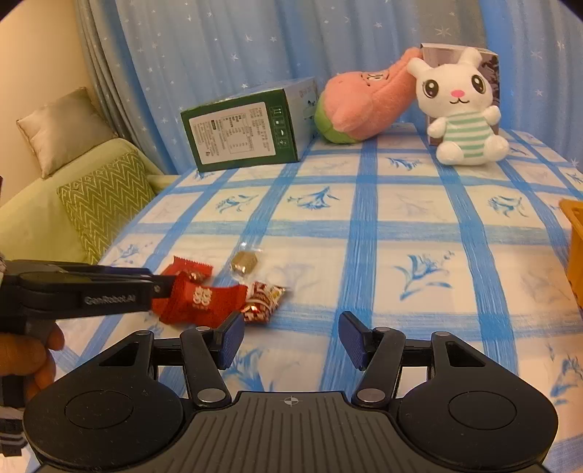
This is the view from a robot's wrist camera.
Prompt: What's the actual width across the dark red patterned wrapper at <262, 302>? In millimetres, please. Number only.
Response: 23

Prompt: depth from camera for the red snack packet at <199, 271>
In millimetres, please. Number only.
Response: 255

